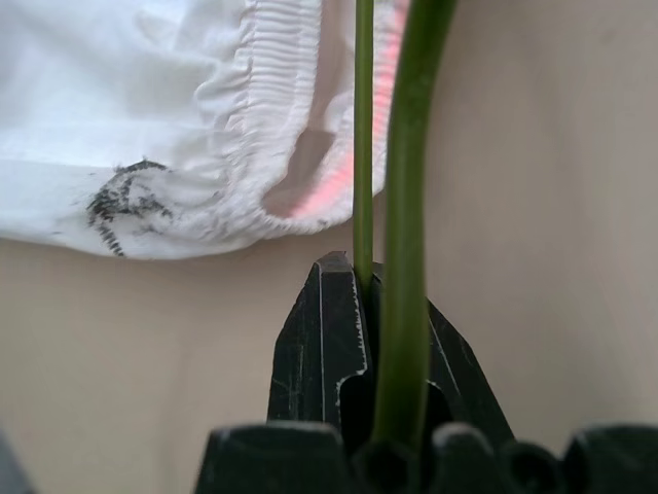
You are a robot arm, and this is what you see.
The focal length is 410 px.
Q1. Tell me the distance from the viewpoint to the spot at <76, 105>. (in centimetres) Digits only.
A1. 18.8

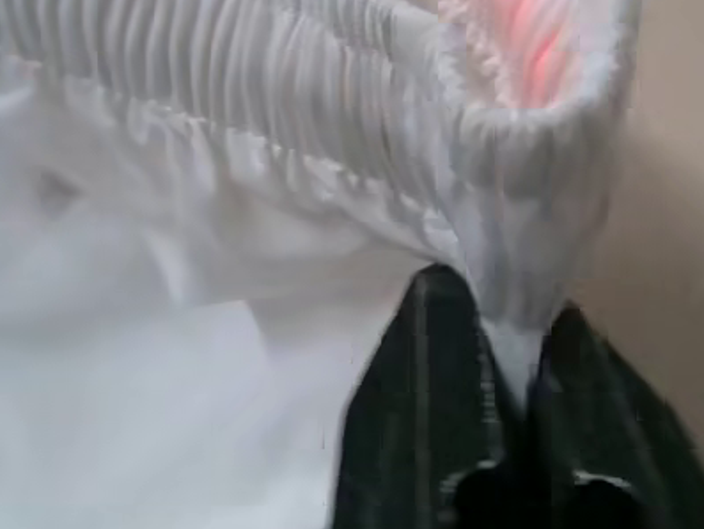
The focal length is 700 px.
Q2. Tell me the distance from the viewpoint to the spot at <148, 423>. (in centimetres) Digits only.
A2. 15.1

